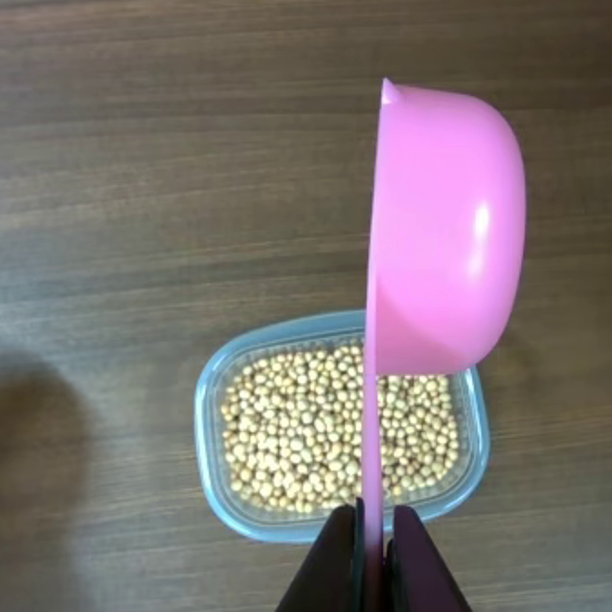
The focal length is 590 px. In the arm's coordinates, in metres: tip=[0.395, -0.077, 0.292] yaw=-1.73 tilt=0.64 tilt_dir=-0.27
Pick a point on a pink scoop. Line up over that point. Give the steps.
Pink scoop: pixel (445, 231)
Spot straight below the gripper: (341, 468)
Error right in the image ≈ 0.013 m
Error up in the image ≈ 0.055 m
Image right, in the arm's axes = (cos(yaw), sin(yaw)) = (cos(-1.73), sin(-1.73)) = (-0.159, -0.987)
Image up, in the arm's axes = (-sin(yaw), cos(yaw)) = (0.987, -0.159)
Move = error right · image right + error up · image up = 0.013 · (-0.159, -0.987) + 0.055 · (0.987, -0.159) = (0.052, -0.022) m
Target = tip + move = (0.395, -0.077) + (0.052, -0.022) = (0.447, -0.099) m
Length of the move = √(0.052² + (-0.022)²) = 0.056 m
Lined up before moving (within 0.02 m)? 0.056 ≥ 0.02, so no
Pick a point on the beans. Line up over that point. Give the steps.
Beans: pixel (318, 429)
Spot straight below the gripper: (341, 468)
Error right in the image ≈ -0.014 m
Error up in the image ≈ 0.022 m
Image right, in the arm's axes = (cos(yaw), sin(yaw)) = (cos(-1.73), sin(-1.73)) = (-0.159, -0.987)
Image up, in the arm's axes = (-sin(yaw), cos(yaw)) = (0.987, -0.159)
Move = error right · image right + error up · image up = -0.014 · (-0.159, -0.987) + 0.022 · (0.987, -0.159) = (0.024, 0.010) m
Target = tip + move = (0.395, -0.077) + (0.024, 0.010) = (0.419, -0.067) m
Length of the move = √(0.024² + 0.010²) = 0.026 m
Lined up before moving (within 0.02 m)? 0.026 ≥ 0.02, so no
